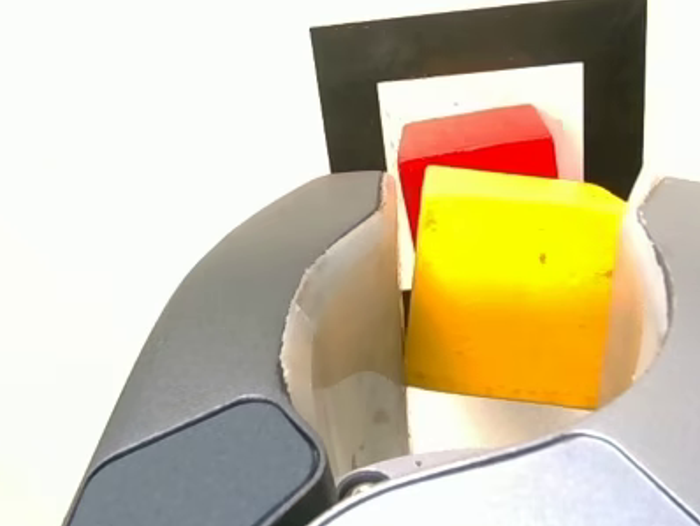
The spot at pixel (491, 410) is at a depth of 0.250 m.
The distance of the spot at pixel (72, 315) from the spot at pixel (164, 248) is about 0.046 m.
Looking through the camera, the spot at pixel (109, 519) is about 0.066 m away.
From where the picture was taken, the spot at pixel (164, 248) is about 0.238 m away.
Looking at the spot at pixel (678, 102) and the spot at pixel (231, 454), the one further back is the spot at pixel (678, 102).
